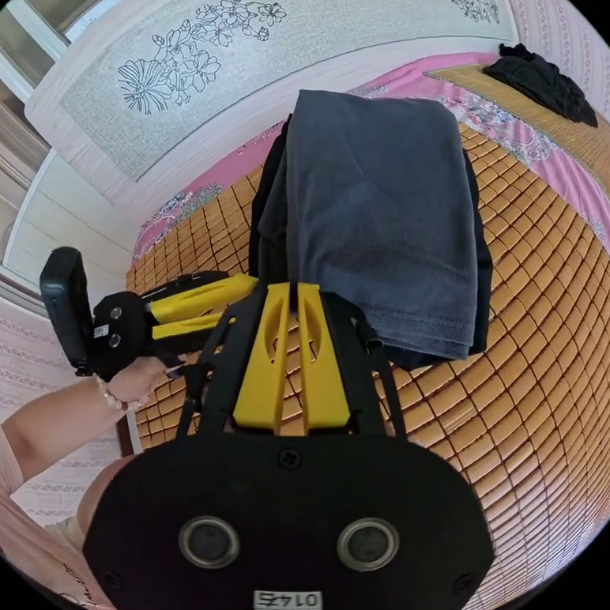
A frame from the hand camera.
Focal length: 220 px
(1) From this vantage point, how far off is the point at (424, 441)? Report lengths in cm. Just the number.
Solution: 17.5
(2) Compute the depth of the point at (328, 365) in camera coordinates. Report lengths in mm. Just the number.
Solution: 76
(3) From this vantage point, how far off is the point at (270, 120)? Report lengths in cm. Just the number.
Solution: 40.9
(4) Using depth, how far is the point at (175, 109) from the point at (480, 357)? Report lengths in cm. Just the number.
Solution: 66.4
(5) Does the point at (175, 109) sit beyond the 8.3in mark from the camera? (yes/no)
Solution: yes
